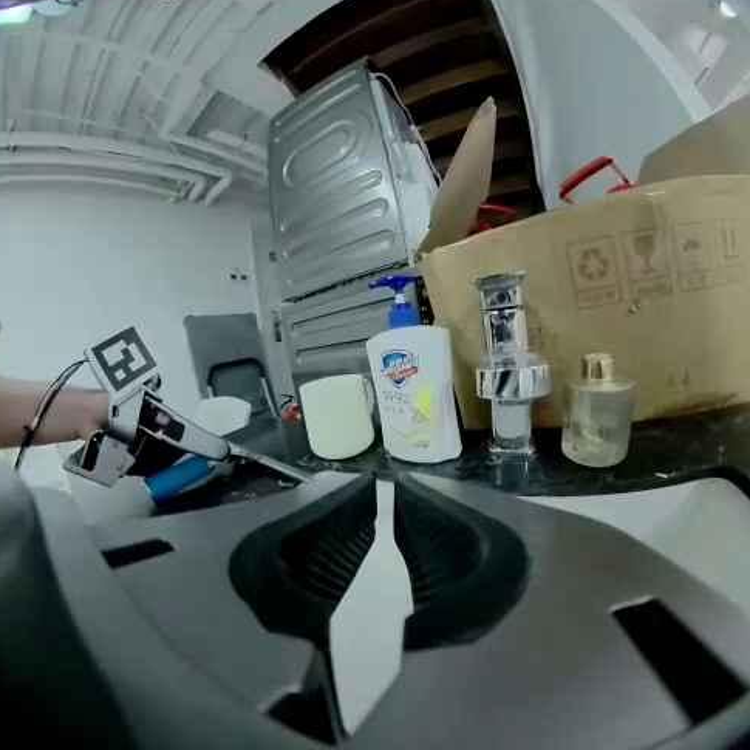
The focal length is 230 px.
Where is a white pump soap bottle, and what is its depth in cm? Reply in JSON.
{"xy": [412, 393], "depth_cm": 22.6}
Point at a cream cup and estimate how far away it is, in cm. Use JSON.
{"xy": [339, 415], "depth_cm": 27.6}
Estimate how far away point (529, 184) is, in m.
1.416
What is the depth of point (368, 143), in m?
0.555
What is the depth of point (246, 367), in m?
1.904
